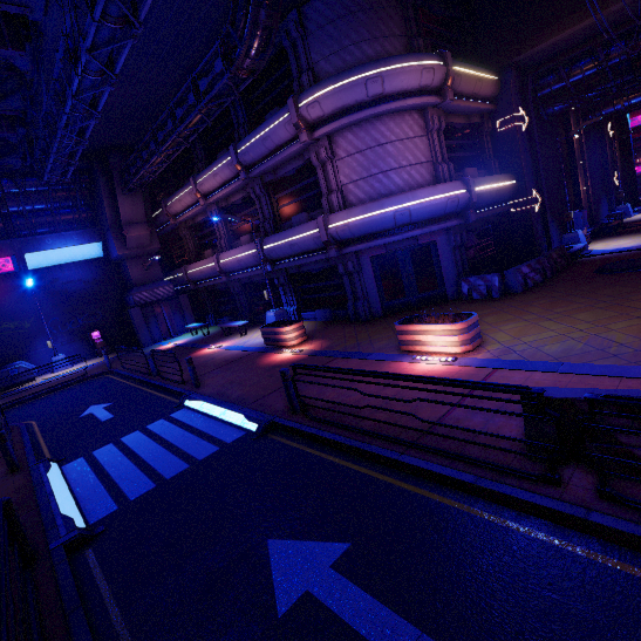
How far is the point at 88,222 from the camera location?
2626 centimetres

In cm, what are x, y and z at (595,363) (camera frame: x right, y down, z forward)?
(530, 82, 725)

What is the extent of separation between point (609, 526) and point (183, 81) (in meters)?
21.4

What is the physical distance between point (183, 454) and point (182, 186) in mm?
21555

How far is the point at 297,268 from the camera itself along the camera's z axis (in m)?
19.0

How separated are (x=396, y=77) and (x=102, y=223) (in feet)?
71.7

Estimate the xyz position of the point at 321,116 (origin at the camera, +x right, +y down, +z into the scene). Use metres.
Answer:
(0.05, -7.77, 14.05)

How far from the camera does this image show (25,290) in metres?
24.5

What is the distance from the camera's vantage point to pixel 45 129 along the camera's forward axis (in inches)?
600

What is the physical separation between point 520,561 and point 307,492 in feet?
10.0

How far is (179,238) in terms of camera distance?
28.5 m

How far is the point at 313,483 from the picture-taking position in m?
6.19

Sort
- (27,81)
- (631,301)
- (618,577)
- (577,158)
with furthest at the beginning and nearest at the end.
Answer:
(577,158) > (27,81) > (631,301) > (618,577)

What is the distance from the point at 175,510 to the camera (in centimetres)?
644

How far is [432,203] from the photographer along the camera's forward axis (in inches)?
545

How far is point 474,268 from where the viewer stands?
1732 cm

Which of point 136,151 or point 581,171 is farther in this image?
point 581,171

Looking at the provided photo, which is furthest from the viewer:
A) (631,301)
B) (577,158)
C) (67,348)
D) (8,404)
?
(67,348)

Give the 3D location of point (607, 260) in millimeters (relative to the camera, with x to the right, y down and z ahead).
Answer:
(11994, -2520, 15618)

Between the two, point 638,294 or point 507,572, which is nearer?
point 507,572

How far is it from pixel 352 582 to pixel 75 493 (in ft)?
21.8

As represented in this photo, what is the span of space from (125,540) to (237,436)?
301 cm

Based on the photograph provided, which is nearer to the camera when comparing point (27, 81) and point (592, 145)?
point (27, 81)
